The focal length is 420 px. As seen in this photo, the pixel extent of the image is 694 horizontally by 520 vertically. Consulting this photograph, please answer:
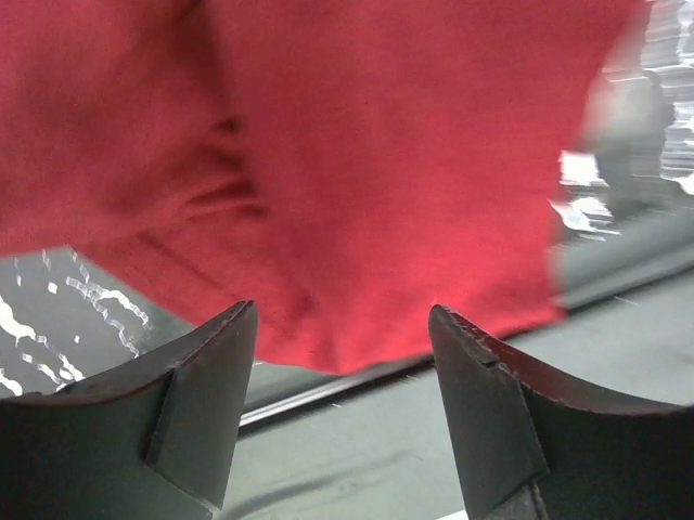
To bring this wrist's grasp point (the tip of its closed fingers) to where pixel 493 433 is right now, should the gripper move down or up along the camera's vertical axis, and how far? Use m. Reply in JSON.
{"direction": "down", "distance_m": 0.017}

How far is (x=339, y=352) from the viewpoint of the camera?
0.21 metres

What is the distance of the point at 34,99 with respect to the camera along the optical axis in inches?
6.12

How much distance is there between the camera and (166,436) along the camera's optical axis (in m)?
0.08

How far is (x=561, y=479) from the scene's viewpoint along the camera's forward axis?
0.06 m

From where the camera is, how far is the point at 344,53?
0.17m

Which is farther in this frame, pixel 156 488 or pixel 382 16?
pixel 382 16

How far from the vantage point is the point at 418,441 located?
0.848 feet

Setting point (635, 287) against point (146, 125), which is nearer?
point (146, 125)

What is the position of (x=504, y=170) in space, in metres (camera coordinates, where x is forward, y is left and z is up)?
(0.193, -0.072, 0.043)

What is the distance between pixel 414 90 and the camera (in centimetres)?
18.2

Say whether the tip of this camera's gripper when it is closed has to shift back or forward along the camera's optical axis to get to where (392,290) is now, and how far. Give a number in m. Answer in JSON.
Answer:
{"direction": "forward", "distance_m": 0.062}

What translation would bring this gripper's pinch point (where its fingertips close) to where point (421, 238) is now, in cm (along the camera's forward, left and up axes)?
(5.5, -3.7, 3.1)

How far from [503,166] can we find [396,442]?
0.17m

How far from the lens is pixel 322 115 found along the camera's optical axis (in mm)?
180

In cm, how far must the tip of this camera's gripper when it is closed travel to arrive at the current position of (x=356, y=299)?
5.8

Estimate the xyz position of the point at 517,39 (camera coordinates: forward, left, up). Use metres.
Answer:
(0.176, -0.071, 0.095)

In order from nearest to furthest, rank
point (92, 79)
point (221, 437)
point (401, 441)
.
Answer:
point (221, 437)
point (92, 79)
point (401, 441)

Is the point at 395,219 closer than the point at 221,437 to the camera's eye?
No

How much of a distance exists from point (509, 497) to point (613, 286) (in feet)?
0.63

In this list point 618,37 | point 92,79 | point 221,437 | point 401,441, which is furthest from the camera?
point 401,441

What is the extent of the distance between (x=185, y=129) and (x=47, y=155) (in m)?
0.05

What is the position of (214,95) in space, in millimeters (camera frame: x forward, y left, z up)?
(163, 52, 65)

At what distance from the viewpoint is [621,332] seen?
24.0 centimetres

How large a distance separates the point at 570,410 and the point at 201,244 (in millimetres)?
177

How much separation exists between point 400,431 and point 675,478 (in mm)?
224

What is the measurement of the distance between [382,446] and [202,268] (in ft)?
0.50
